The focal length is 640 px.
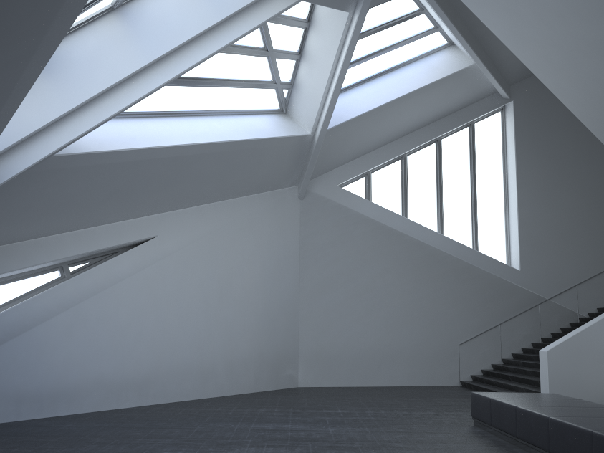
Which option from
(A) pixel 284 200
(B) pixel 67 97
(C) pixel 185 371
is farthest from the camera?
(A) pixel 284 200

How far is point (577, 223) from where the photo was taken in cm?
2208

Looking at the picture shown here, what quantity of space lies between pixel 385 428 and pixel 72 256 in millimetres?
6659

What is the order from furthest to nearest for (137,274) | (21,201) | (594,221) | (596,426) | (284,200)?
(594,221)
(284,200)
(137,274)
(21,201)
(596,426)

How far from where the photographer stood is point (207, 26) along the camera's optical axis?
36.4ft

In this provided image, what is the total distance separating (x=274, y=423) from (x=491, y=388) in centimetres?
847

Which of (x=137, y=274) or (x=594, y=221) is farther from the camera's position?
(x=594, y=221)

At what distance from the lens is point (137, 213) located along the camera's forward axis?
1369cm

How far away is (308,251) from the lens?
19.1 m

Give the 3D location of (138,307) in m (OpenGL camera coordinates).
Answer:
(-3.44, -1.71, -13.26)

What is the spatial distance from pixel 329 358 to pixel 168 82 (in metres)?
10.6

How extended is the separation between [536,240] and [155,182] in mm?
13718

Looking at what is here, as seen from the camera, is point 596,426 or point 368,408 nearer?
point 596,426

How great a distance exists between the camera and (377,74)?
19.2m

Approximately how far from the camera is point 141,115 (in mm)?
13222

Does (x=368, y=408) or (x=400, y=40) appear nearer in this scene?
(x=368, y=408)

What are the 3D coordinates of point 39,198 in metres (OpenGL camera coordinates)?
(-4.59, 0.49, -10.99)

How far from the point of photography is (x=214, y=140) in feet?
46.4

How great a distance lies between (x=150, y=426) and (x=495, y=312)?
44.3ft

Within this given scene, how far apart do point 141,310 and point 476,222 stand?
12.5m

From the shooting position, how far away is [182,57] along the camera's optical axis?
11.0 meters

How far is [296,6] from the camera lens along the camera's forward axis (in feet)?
49.1

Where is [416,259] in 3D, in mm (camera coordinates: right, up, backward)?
(3612, -1054, -20135)
